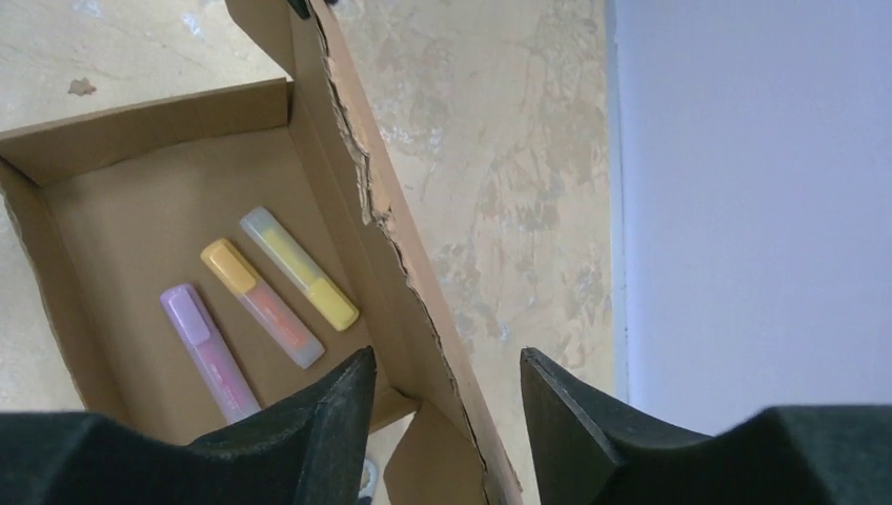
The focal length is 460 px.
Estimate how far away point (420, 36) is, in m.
0.473
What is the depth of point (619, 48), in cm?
60.9
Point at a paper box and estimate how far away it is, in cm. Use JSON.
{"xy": [135, 181], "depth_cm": 34.0}
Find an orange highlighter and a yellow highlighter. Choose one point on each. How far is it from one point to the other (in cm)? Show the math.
Orange highlighter: at (224, 260), depth ≈ 34.3 cm
Yellow highlighter: at (261, 226), depth ≈ 36.8 cm
Offset across the image ≈ 3.2 cm
Depth offset = 36.8 − 34.3 = 2.5 cm
Straight-line distance = √(offset across the image² + depth offset²) = √(3.2² + 2.5²) = 4.1 cm
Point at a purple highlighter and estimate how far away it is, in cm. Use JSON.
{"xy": [181, 300], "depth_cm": 32.6}
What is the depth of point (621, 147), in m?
0.569
